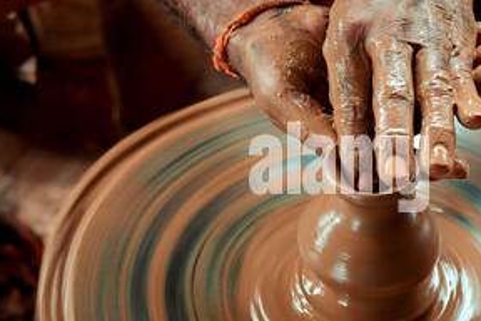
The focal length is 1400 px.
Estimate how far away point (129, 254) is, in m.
0.889
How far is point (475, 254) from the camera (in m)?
0.897
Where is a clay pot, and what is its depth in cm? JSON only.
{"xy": [366, 263], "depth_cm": 81.0}
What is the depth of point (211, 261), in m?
0.888
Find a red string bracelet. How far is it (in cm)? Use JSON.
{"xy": [239, 24], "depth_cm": 84.1}
